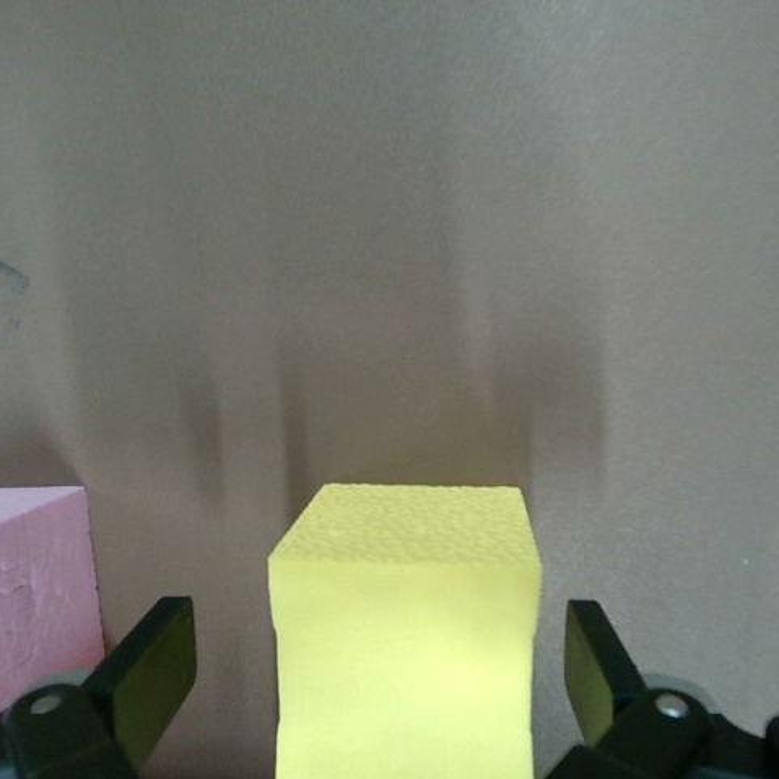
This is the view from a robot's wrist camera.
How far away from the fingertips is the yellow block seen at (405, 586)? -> Roughly 4 centimetres.
